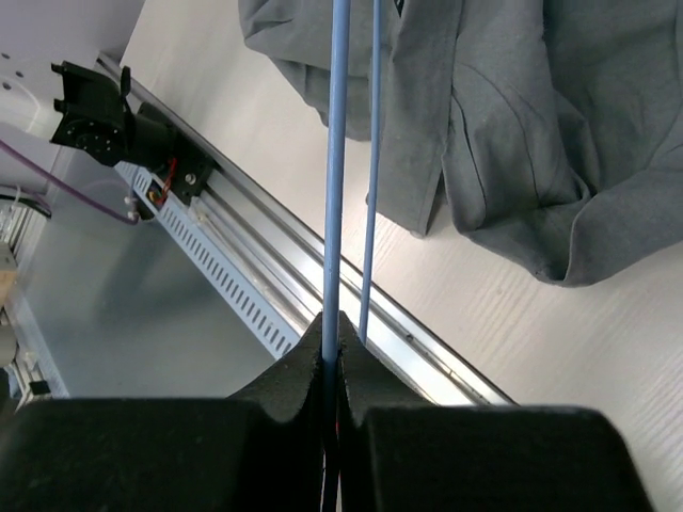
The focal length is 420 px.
Camera distance of the surface at 266,166?
Answer:
Roughly 46.8cm.
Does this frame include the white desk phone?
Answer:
No.
Does the surface at 421,393 lie farther from the camera than the surface at 548,300?
Answer:
Yes.
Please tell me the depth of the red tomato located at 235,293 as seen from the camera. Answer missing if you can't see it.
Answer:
missing
Give the pixel coordinates of the grey shirt. Answer missing if you can't see it.
Answer:
502,117
